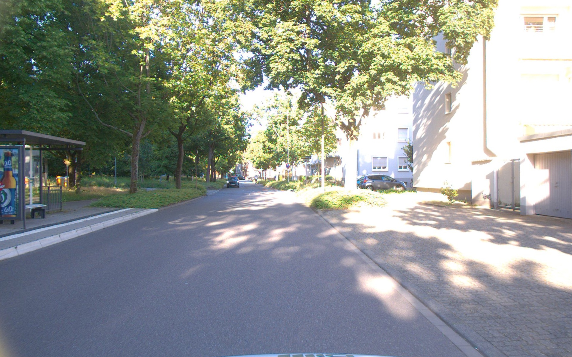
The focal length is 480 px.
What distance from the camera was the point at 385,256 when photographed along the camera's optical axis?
8.97m

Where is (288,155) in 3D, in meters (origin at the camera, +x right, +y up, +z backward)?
(-0.21, 2.24, -54.71)

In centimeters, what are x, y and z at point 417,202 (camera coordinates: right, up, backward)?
(614, -123, -2334)

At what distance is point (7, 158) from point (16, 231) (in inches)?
80.3

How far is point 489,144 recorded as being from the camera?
2283cm

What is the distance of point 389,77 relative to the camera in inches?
720

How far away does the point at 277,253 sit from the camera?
9.40m

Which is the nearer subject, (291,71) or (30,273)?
(30,273)

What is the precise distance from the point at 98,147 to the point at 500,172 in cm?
2127

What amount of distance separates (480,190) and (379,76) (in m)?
6.92

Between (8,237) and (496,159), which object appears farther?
(496,159)

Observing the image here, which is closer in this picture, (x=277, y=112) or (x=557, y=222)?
(x=557, y=222)

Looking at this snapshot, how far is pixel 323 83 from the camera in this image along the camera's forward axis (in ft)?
69.0

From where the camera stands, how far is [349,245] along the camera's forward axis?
10.5 metres

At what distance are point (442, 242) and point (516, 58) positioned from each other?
14.3m

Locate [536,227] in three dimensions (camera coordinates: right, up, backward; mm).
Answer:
(6237, -1247, -12212)

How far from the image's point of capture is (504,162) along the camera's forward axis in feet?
62.6

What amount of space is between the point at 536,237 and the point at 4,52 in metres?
16.9

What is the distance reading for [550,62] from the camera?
21.2 m

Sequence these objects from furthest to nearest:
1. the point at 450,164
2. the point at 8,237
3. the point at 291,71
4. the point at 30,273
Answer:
1. the point at 450,164
2. the point at 291,71
3. the point at 8,237
4. the point at 30,273

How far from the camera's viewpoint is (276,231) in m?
12.9

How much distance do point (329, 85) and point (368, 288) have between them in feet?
51.2

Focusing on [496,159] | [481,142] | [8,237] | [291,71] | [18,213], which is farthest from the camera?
[481,142]
